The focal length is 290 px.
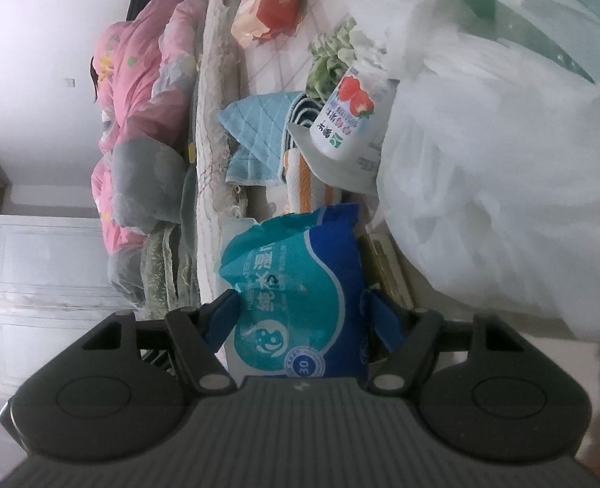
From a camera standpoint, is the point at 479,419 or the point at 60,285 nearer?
the point at 479,419

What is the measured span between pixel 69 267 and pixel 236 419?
322.9 centimetres

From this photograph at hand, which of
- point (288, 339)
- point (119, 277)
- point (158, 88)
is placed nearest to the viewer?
point (288, 339)

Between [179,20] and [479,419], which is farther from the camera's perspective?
[179,20]

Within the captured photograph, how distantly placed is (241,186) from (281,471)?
31.9 centimetres

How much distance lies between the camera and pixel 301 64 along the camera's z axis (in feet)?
0.815

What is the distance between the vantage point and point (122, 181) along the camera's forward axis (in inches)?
19.77

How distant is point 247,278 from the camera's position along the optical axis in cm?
13.0

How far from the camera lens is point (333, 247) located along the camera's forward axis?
12.7 cm

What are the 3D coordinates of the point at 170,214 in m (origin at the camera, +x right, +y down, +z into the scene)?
(-0.270, -0.059, 0.572)

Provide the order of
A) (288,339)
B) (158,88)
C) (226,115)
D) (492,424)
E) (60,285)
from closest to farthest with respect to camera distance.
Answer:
(492,424) → (288,339) → (226,115) → (158,88) → (60,285)

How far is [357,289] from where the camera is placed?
0.124 meters

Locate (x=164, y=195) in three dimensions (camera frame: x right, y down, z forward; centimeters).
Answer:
(-27.0, -9.4, 54.0)

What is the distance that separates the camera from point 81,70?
68.03 inches

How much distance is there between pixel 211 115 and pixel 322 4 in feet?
0.678

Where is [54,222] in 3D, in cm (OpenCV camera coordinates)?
(-262.6, -18.9, 235.0)

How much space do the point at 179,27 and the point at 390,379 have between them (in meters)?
0.948

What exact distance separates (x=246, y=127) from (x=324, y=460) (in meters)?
0.346

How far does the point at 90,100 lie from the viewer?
2055 millimetres

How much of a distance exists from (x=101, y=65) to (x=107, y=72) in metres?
0.091

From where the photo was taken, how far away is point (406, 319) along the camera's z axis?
0.092 m

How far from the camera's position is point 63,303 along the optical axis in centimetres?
215.0

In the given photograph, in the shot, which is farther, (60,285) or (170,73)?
(60,285)
